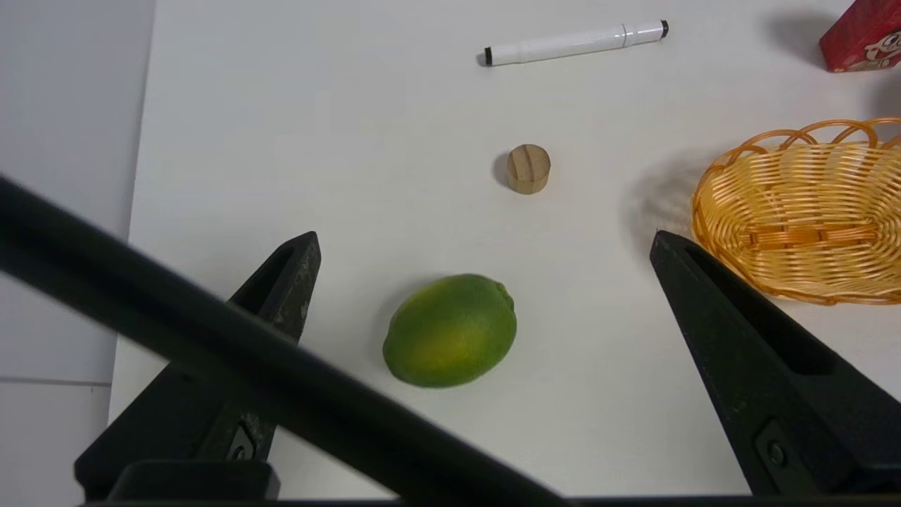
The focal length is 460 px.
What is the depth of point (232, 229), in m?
0.359
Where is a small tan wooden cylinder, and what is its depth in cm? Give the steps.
Location: (526, 160)
Edge pixels: (528, 144), (528, 193)
Span in pixels = 193 - 144 = 49 px
True span ≈ 3.6 cm
Depth = focal length * true span / span in pixels = 460 * 3.6 / 49 = 33.8 cm
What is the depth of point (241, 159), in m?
0.380
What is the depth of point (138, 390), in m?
0.324
